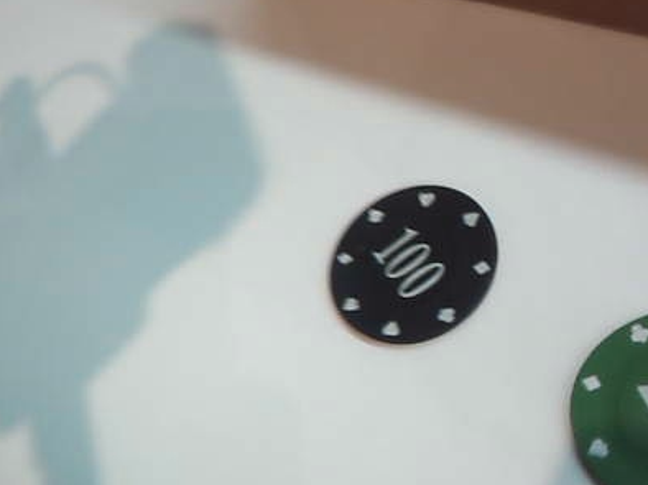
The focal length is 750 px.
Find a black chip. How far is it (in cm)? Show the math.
Location: (415, 263)
Edges: (333, 264), (495, 264)
Size in pixels = 495 - 333 = 162 px
Real size ~ 3.8 cm
Depth = focal length * real size / size in pixels = 750 * 3.8 / 162 = 17.6 cm
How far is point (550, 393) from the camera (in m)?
0.148
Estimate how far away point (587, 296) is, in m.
0.150
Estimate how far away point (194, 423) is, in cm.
19.2
